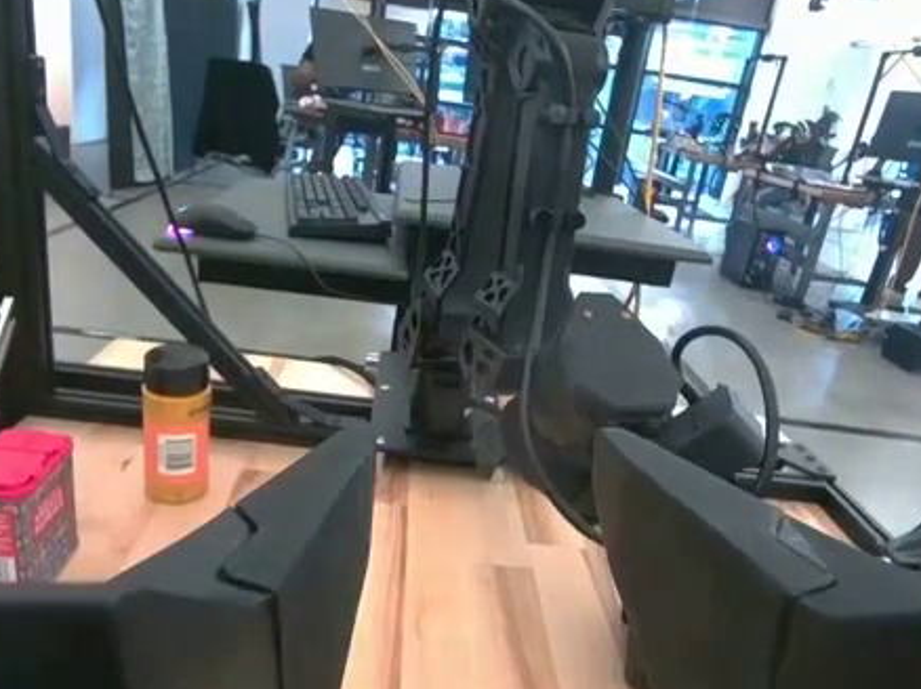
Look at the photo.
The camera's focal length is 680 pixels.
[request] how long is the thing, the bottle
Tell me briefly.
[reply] Somewhere around 11.7 centimetres.
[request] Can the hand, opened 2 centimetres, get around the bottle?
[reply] Nope
